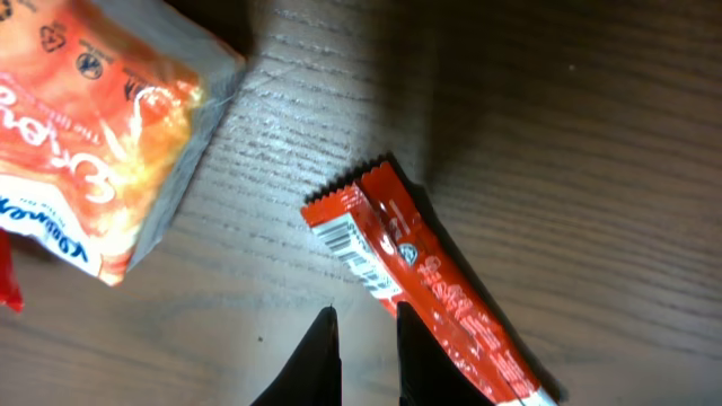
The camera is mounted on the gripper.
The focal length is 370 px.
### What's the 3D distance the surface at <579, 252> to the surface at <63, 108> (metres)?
About 0.144 metres, straight-line.

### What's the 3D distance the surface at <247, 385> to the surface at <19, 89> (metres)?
About 0.160 metres, straight-line.

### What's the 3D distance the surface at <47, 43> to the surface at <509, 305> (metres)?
About 0.149 metres, straight-line.

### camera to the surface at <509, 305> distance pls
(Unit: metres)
I'd estimate 0.136 metres.

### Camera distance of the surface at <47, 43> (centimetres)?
Roughly 6.6 centimetres.

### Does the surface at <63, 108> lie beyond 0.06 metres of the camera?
Yes.

